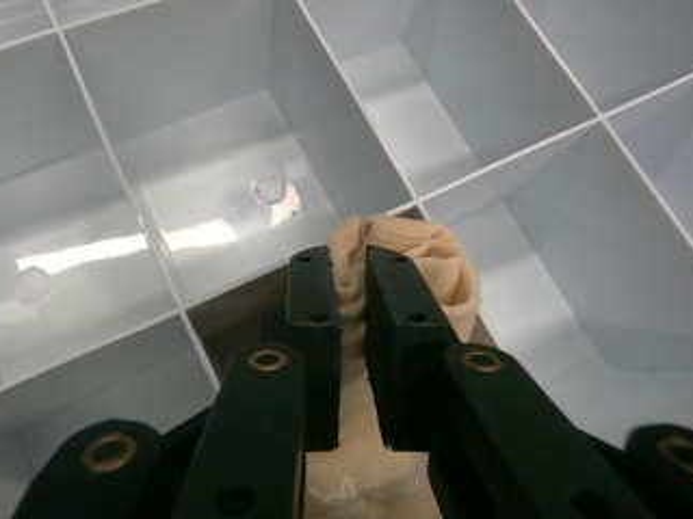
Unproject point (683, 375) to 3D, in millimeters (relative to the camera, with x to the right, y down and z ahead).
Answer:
(98, 34, 146)

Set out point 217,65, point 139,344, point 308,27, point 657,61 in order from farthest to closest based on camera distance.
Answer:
1. point 657,61
2. point 217,65
3. point 308,27
4. point 139,344

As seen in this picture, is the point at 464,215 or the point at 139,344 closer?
the point at 139,344

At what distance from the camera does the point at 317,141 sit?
15.7cm

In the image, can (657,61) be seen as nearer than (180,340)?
No

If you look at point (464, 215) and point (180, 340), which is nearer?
point (180, 340)

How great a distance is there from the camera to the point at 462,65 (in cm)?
17.4

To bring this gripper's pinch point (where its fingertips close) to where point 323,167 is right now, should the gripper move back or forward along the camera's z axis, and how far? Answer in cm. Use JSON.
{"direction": "forward", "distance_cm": 4.8}

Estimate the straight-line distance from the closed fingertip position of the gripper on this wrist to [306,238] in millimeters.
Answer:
55

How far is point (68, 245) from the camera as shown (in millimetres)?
149

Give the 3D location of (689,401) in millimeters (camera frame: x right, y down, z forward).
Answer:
(89, 37, 131)

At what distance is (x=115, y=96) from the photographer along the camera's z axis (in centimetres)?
14.0

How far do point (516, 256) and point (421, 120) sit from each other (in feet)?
0.211

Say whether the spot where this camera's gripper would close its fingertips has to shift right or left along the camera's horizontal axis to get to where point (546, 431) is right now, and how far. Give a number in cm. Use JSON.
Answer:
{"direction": "right", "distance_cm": 2.4}

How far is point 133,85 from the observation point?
0.461 feet

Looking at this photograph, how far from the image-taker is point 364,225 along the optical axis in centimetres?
10.2

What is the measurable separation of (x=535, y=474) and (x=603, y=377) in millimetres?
139

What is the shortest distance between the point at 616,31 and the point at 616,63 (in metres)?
0.012

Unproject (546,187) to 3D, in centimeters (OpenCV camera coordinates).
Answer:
(6.6, -2.4, 16.3)

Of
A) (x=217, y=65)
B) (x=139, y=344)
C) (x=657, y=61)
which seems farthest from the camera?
(x=657, y=61)

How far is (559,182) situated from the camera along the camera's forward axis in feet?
0.516

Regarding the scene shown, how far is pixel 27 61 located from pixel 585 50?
19.8cm

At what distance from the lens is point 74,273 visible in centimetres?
14.7

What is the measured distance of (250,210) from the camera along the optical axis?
0.541 ft

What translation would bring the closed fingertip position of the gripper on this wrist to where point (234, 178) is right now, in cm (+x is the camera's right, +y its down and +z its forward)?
(-3.9, -3.7, 5.4)

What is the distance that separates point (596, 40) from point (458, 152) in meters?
0.068

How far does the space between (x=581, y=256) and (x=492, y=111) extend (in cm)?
5.8
